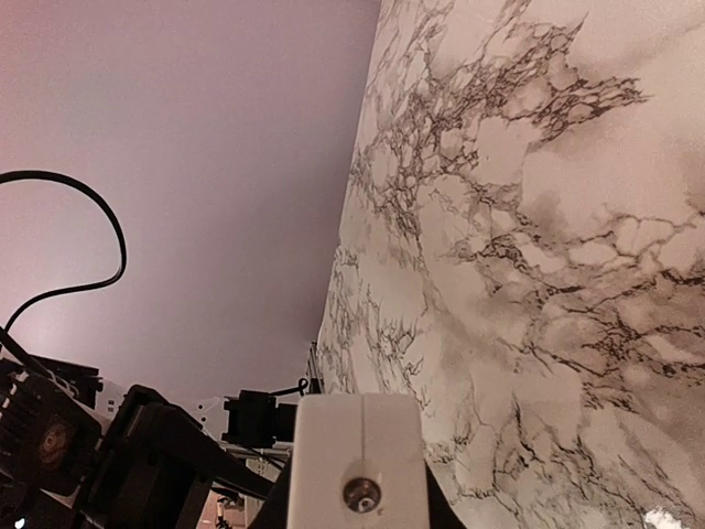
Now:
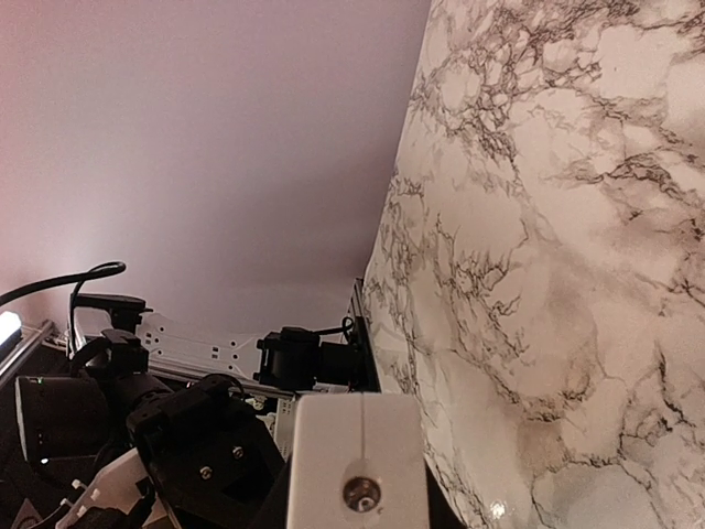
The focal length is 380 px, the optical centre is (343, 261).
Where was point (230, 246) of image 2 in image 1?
[191, 316]
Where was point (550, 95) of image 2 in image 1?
[443, 180]
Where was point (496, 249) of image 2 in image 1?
[407, 317]
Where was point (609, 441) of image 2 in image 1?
[487, 477]
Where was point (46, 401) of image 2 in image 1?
moved
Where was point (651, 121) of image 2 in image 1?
[510, 206]
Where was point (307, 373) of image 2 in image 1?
[268, 432]
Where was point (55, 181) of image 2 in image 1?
[26, 252]
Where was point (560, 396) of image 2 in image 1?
[452, 441]
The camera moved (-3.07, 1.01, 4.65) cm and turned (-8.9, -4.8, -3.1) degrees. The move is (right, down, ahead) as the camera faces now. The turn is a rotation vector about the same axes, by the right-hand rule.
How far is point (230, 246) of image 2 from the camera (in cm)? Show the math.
Match in image 1: (191, 316)
Lens distortion: too large to triangulate
Depth ≈ 68.9 cm
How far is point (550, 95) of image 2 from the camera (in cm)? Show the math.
Match in image 1: (443, 180)
Lens distortion: too large to triangulate
Depth ≈ 19.4 cm
